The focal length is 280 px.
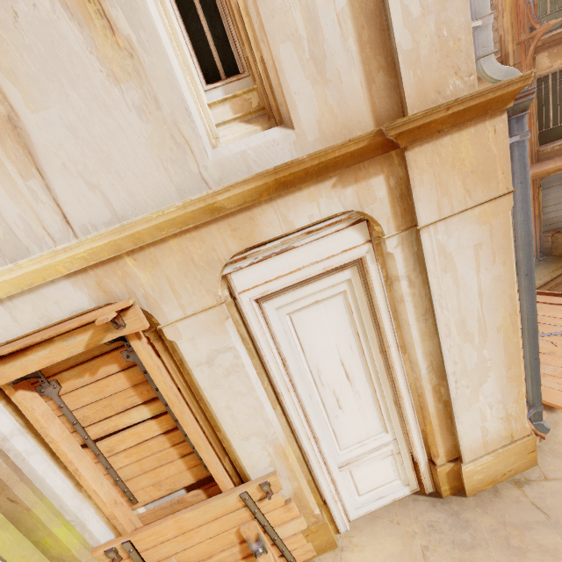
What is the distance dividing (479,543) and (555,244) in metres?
14.0

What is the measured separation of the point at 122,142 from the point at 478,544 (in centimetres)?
568

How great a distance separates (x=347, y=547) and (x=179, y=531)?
221 cm

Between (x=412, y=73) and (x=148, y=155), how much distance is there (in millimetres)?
2314

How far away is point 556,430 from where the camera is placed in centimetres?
413

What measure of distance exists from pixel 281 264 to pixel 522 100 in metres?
2.69

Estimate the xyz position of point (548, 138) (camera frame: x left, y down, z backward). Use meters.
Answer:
(-10.97, -5.85, -11.52)

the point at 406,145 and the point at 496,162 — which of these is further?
the point at 496,162

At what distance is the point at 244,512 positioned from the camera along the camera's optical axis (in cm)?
329

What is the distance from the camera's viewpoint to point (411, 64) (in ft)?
7.70

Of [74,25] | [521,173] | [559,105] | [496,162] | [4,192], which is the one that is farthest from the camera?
[559,105]

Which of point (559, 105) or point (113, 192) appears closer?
point (113, 192)

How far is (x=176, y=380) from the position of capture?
2.90 meters

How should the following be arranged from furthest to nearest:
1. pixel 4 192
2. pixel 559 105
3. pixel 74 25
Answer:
pixel 559 105 → pixel 4 192 → pixel 74 25

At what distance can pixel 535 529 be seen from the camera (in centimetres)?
329

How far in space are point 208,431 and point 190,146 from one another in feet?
9.58

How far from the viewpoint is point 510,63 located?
1051 centimetres

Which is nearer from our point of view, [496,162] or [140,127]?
[140,127]

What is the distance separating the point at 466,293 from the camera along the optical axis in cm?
292

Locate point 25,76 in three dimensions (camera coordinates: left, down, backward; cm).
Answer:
(188, -150, -206)

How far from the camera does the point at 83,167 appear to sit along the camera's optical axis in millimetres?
2277

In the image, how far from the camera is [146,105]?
7.33ft

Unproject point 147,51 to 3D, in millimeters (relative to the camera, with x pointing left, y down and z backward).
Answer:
(1014, -1751, -2143)
